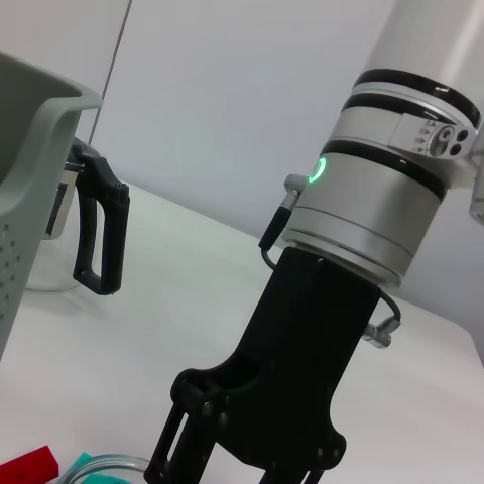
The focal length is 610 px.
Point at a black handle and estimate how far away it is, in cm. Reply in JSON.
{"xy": [97, 184], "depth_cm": 47.2}
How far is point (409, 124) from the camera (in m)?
0.27
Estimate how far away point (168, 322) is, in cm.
53.9
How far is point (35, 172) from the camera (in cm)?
23.2
